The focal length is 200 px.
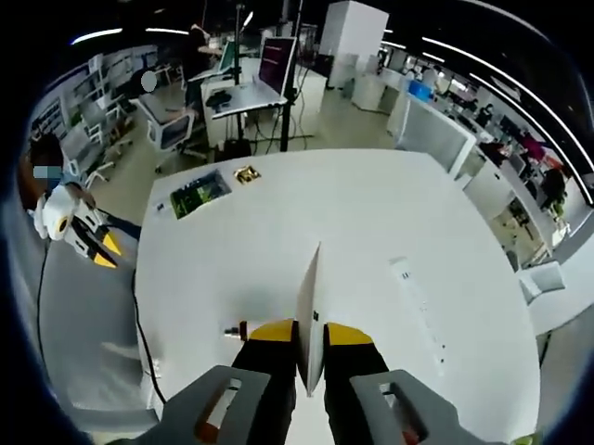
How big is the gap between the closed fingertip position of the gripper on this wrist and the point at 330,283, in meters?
0.244

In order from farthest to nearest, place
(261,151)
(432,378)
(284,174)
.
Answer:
(261,151) > (284,174) > (432,378)

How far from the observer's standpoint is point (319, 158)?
598 mm

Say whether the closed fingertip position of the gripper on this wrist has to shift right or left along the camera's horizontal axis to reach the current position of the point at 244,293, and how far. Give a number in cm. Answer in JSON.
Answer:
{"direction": "left", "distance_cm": 12.8}

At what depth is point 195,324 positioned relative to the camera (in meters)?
0.278

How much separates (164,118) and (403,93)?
2924 millimetres

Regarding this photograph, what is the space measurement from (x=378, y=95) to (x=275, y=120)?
87.48 inches

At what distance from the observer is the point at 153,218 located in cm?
38.4

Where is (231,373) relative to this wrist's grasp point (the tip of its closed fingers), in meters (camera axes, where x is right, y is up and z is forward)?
(-0.039, 0.006, -0.076)

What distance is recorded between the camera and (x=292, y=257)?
1.270 feet

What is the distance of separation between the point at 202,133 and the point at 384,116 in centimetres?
319.4

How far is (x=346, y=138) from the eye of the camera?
221.0 centimetres

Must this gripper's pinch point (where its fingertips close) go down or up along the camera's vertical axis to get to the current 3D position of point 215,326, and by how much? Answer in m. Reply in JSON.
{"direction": "down", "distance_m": 0.108}

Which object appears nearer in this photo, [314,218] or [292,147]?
[314,218]

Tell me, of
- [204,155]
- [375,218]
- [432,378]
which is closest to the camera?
[432,378]

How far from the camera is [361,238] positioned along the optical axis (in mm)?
437

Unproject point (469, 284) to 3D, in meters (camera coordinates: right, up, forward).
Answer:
(0.450, -0.145, 0.404)

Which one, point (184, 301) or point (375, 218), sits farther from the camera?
point (375, 218)

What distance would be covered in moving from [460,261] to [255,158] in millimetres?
690

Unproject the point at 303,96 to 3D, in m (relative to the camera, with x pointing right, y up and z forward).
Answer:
(-0.061, 1.343, 1.604)

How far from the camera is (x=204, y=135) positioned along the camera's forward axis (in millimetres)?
1575

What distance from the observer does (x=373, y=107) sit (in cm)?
303.2

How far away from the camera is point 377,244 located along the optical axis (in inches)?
17.12

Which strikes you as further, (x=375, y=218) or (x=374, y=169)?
(x=374, y=169)

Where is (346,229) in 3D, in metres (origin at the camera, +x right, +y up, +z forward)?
(0.086, 0.007, 0.446)

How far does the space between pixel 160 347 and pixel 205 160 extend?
5.793ft

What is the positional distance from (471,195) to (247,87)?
6.976ft
